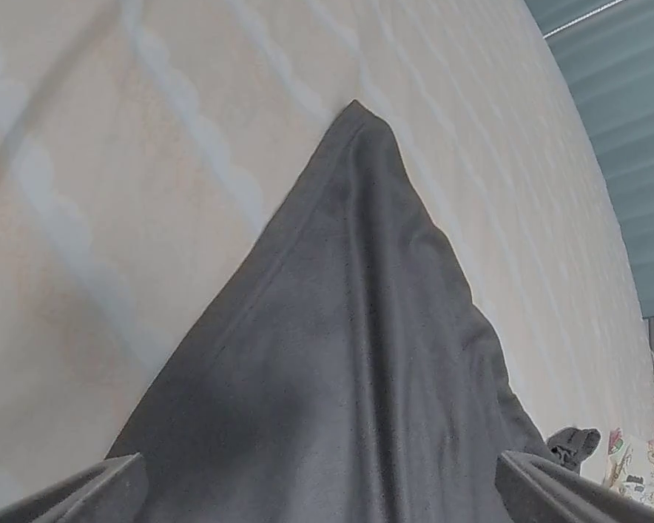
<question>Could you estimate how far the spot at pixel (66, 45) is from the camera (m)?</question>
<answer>0.130 m</answer>
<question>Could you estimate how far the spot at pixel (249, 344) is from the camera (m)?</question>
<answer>0.162 m</answer>
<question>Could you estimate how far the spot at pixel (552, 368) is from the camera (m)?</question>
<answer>0.399 m</answer>
